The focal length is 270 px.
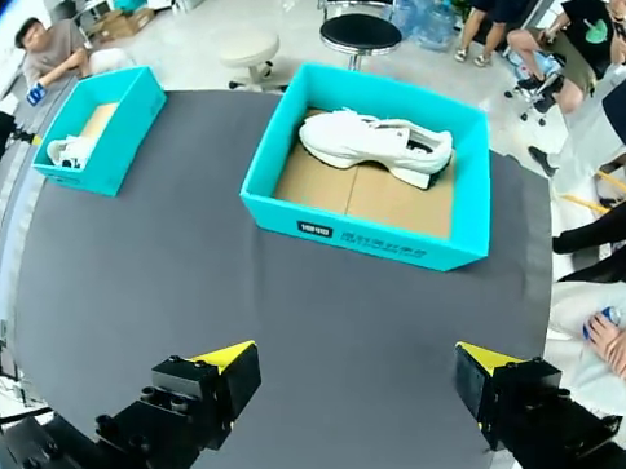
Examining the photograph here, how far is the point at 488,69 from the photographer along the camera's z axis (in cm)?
170.3

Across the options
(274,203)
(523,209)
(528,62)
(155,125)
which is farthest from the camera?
(528,62)

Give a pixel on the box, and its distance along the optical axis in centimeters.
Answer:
(369,237), 39.6 centimeters

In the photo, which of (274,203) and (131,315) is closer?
(274,203)

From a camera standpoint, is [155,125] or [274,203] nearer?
[274,203]

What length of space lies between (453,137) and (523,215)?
25.4cm

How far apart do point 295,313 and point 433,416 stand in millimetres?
336

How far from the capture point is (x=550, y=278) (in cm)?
46.0

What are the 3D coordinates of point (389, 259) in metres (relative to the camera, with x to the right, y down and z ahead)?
(0.140, 0.045, 0.480)

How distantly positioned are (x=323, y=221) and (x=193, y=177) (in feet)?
1.094

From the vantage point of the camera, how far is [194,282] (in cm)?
47.8

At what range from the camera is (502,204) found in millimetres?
509

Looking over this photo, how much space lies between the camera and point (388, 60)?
1.668m

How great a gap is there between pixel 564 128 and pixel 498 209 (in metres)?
2.351

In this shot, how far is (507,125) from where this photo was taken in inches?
59.59

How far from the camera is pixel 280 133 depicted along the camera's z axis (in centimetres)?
44.9

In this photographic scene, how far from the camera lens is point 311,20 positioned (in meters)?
1.829

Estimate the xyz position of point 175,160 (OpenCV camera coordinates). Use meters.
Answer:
(-0.321, -0.168, 0.552)
